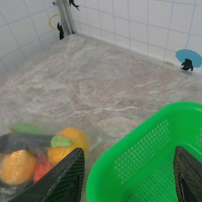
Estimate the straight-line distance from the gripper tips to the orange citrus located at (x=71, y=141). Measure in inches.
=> 10.2 in
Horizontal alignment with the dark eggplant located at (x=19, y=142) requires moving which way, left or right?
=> left
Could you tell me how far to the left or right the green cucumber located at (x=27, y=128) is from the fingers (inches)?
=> 8.1 in left
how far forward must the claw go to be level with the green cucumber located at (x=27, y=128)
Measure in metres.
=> 0.234 m
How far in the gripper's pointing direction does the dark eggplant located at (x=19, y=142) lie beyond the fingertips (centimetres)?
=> 19.5 cm
